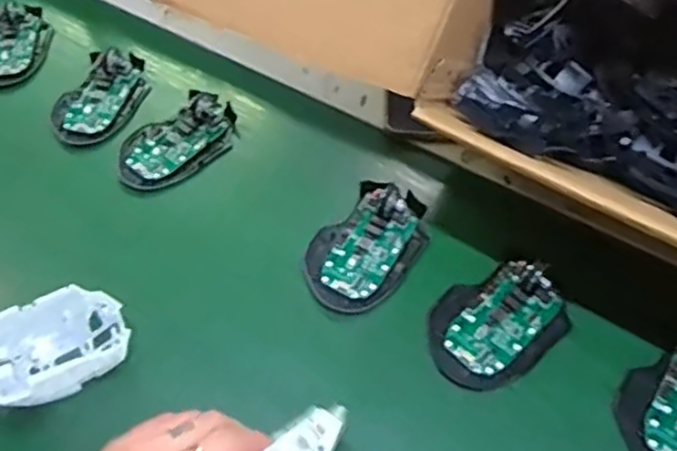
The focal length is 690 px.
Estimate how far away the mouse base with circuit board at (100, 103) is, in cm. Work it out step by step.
Endpoints: (133, 53), (66, 145)
Physical span ≈ 10.6 cm
Span in the image = √((133 − 66)² + (145 − 53)²) = 114 px
Depth = focal length × physical span / span in the image = 690 × 10.6 / 114 = 64.2 cm
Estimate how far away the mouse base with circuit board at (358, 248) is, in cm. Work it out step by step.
Endpoints: (414, 194), (318, 302)
Physical span ≈ 11.0 cm
Span in the image = √((414 − 318)² + (302 − 194)²) = 144 px
Depth = focal length × physical span / span in the image = 690 × 11.0 / 144 = 52.7 cm
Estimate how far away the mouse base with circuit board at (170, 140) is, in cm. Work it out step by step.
Endpoints: (122, 184), (231, 104)
Physical span ≈ 11.9 cm
Span in the image = √((231 − 122)² + (184 − 104)²) = 135 px
Depth = focal length × physical span / span in the image = 690 × 11.9 / 135 = 60.8 cm
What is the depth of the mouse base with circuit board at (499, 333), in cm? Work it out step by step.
Endpoints: (432, 359), (562, 297)
Physical span ≈ 10.1 cm
Span in the image = √((562 − 432)² + (359 − 297)²) = 144 px
Depth = focal length × physical span / span in the image = 690 × 10.1 / 144 = 48.4 cm
